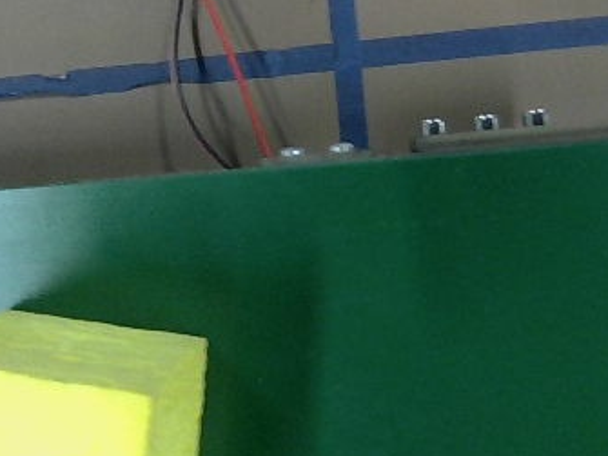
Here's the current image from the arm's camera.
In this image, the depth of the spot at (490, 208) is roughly 0.233 m.
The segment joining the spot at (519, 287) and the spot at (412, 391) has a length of 0.041 m.
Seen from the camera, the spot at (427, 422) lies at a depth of 0.239 m.
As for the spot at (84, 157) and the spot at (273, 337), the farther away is the spot at (84, 157).
